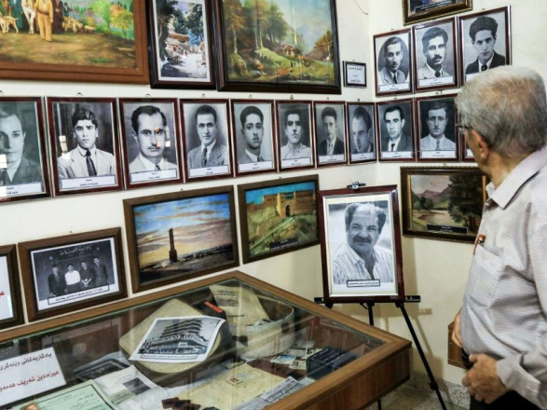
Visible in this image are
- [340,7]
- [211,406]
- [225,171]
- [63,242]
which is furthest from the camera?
[340,7]

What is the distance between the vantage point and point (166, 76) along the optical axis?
6.73 feet

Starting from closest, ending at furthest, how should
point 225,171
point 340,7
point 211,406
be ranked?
point 211,406
point 225,171
point 340,7

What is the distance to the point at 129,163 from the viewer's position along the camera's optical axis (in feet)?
6.49

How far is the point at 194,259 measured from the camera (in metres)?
2.20

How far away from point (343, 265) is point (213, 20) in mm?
1428

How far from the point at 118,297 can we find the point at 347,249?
119 cm

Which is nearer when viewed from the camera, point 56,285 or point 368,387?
point 368,387

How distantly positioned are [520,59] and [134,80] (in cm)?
198

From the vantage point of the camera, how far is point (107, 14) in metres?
1.88

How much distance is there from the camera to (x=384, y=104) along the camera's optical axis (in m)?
2.95

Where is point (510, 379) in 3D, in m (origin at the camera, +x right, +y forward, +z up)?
(0.63, 1.18, -0.47)

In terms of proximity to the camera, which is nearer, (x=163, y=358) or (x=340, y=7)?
(x=163, y=358)

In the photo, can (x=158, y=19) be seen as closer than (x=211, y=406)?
No

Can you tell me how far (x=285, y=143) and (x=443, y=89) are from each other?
1.01 meters

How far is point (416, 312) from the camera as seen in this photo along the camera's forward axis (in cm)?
301

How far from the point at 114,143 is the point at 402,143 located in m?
1.81

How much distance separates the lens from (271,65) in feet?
8.06

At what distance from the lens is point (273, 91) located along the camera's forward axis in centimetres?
247

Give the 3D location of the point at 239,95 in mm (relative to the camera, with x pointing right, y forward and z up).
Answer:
(-178, 2329, 570)

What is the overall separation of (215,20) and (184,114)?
50cm

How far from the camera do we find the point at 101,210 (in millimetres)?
1927

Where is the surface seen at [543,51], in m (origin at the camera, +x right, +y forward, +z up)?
(1.41, 2.25, 0.80)
